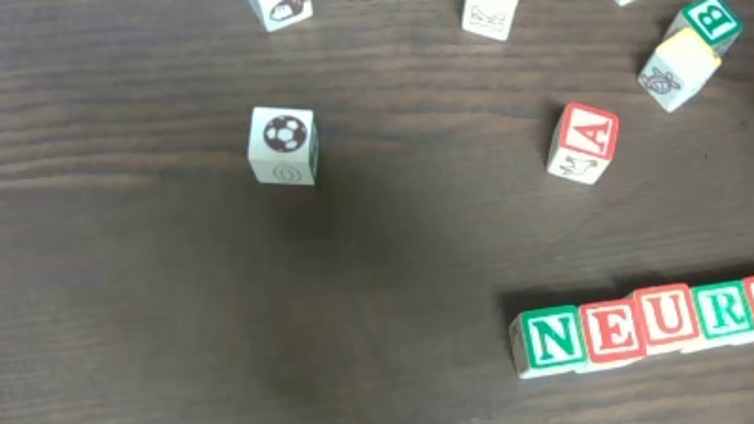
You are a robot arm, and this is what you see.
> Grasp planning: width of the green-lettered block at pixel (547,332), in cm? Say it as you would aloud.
Three centimetres
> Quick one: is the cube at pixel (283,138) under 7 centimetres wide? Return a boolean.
True
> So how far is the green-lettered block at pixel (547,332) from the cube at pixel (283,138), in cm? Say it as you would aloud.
Sixteen centimetres
